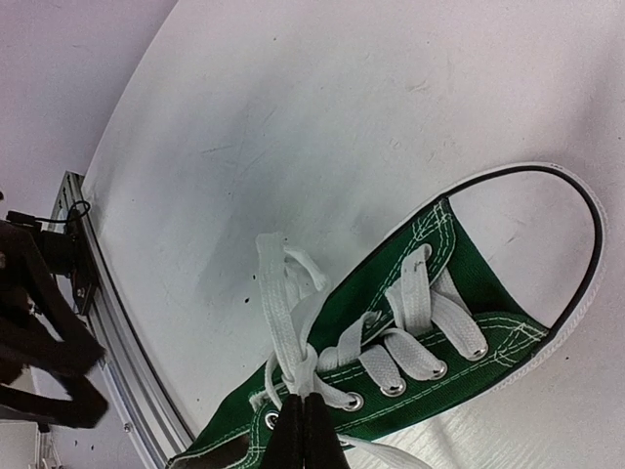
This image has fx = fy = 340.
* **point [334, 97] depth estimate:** 0.22 m
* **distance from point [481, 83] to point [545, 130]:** 0.05 m
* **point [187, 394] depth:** 0.26 m
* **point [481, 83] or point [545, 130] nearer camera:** point [545, 130]
